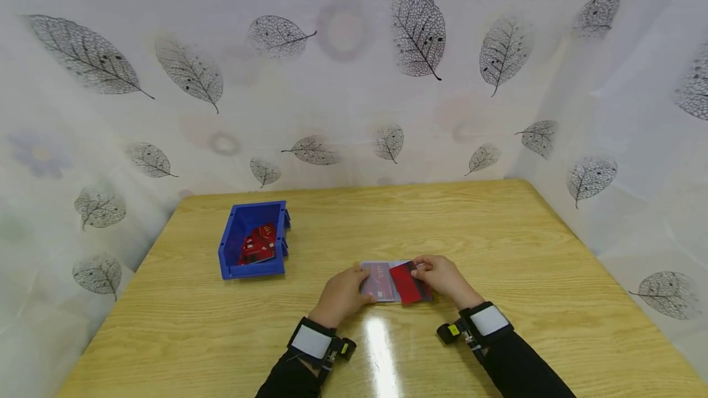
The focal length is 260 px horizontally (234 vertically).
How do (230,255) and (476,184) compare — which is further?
(476,184)

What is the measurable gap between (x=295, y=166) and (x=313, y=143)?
0.097 m

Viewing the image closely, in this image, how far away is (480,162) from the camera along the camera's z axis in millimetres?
707

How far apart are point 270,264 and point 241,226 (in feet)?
0.506

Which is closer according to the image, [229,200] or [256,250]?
[256,250]

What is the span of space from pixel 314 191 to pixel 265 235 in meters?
0.193

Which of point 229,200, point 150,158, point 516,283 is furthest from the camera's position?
point 229,200

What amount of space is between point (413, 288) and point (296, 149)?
1.421 ft

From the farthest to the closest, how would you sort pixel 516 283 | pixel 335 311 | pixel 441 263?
pixel 516 283
pixel 441 263
pixel 335 311

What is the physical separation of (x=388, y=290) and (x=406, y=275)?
4.7 centimetres

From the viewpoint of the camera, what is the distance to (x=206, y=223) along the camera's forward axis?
2.204ft

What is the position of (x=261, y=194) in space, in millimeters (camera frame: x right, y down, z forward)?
(-263, -15, 739)

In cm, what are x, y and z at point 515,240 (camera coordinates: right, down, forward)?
(37.1, 10.7, 60.2)

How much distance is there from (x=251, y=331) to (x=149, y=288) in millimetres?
249

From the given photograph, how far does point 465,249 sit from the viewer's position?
0.587 metres

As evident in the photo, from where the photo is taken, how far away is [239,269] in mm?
525

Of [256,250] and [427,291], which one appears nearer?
[427,291]

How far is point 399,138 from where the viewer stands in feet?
2.068

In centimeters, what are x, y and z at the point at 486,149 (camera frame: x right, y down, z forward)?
(33.9, -14.0, 67.1)

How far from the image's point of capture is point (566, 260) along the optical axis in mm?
558

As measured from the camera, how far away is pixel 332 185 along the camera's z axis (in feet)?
2.452

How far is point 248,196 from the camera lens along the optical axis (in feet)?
2.423

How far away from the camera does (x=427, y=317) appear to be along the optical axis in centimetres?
47.8
